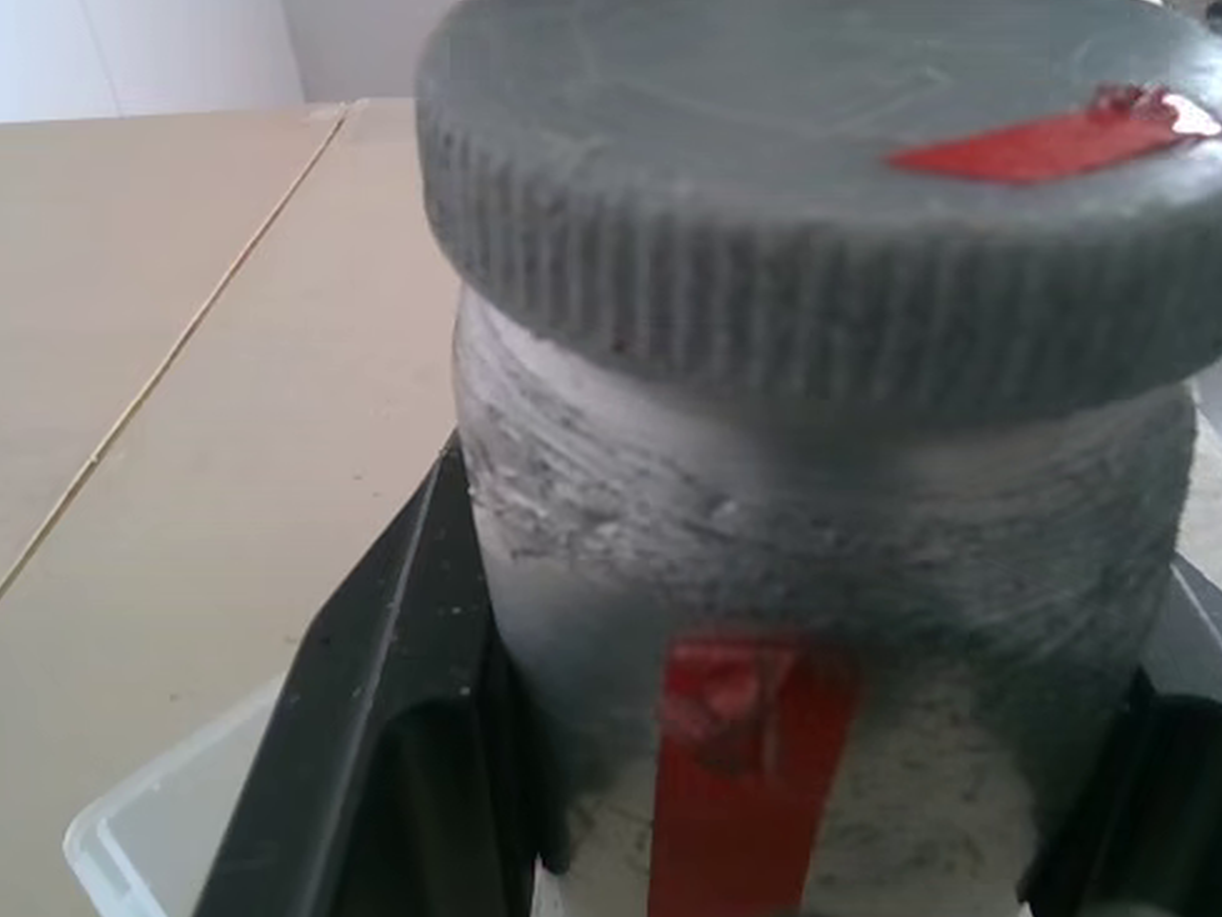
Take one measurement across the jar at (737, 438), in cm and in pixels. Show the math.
Actual size: about 4.5 cm
Edges: (461, 435), (1193, 445)
Size in pixels = sqrt((1193 - 461)^2 + (445 - 435)^2) = 732 px
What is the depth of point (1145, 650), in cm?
6.4
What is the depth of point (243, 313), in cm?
43.9
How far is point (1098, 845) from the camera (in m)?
0.066
